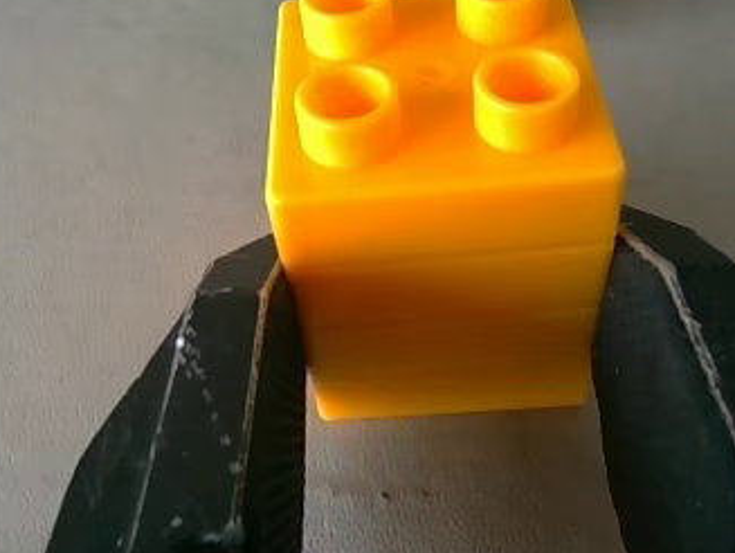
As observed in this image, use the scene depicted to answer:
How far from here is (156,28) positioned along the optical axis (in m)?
0.16

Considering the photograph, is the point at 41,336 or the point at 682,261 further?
the point at 41,336

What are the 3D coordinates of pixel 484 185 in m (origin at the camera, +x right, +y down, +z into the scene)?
(0.010, -0.008, 0.077)

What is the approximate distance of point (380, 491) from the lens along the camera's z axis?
0.10 metres

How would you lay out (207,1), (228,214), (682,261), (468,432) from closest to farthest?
1. (682,261)
2. (468,432)
3. (228,214)
4. (207,1)

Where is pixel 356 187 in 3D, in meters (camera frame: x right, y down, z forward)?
(-0.001, -0.008, 0.078)

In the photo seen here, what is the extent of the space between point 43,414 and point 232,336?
5.0 cm

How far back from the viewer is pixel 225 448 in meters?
0.06

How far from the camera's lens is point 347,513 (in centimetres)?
10.0

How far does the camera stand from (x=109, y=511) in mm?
63

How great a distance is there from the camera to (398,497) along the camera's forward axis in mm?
100

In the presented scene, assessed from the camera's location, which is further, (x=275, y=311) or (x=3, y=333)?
(x=3, y=333)

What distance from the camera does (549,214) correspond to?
3.10 inches

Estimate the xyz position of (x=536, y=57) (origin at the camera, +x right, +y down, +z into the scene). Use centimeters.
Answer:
(1.6, -2.0, 8.0)

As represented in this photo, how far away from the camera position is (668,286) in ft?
0.24

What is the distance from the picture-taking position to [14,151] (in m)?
0.14

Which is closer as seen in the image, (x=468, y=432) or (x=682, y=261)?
(x=682, y=261)

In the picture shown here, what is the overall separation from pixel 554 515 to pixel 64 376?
0.209 feet

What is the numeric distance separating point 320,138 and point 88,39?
10.2 centimetres

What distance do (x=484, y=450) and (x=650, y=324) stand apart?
3.0cm

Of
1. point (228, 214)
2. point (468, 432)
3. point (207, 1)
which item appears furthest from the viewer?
point (207, 1)

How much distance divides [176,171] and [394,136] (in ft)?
0.22

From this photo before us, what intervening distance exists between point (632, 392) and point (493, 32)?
37mm
